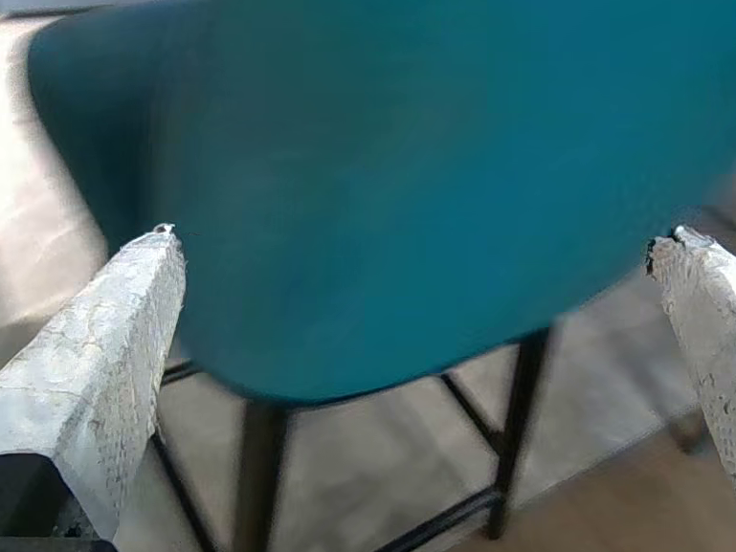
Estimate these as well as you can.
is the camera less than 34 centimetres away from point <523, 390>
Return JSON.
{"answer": false}
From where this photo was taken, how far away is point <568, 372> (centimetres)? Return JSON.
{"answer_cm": 112.0}
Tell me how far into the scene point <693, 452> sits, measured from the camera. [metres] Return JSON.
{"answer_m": 1.037}
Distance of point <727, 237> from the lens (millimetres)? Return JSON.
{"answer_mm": 1432}
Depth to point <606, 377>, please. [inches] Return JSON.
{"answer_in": 44.4}
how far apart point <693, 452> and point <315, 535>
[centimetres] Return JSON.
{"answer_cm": 65.4}
